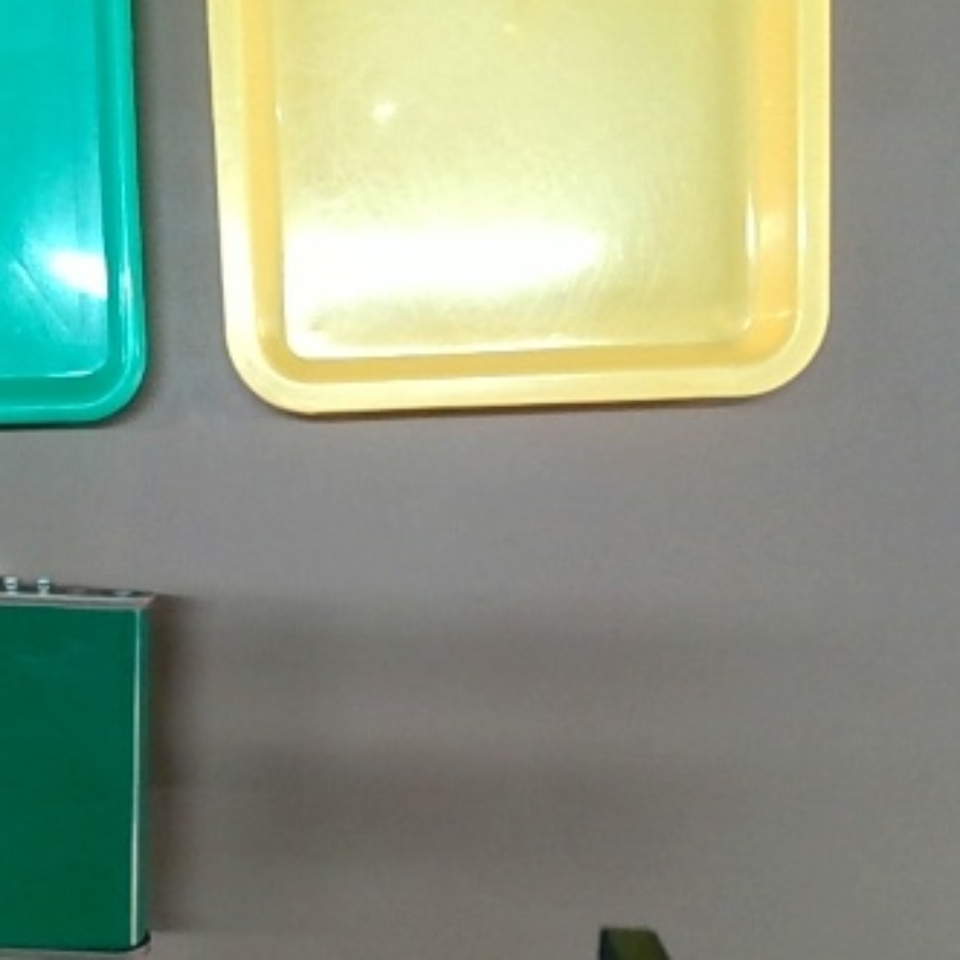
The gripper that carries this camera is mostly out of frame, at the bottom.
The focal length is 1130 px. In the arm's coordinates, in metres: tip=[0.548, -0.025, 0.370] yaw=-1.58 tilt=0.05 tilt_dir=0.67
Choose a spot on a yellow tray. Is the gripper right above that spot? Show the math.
Yellow tray: pixel (523, 76)
Where the gripper would land: (346, 612)
Error right in the image ≈ 0.084 m
Error up in the image ≈ 0.244 m
Image right, in the arm's axes = (cos(yaw), sin(yaw)) = (cos(-1.58), sin(-1.58)) = (-0.009, -1.000)
Image up, in the arm's axes = (-sin(yaw), cos(yaw)) = (1.000, -0.009)
Move = error right × image right + error up × image up = 0.084 × (-0.009, -1.000) + 0.244 × (1.000, -0.009) = (0.243, -0.086) m
Goal = tip + move = (0.548, -0.025) + (0.243, -0.086) = (0.791, -0.111) m
Distance to move = √(0.243² + (-0.086)²) = 0.258 m
Lined up (within 0.02 m)? 0.258 ≥ 0.02, so no
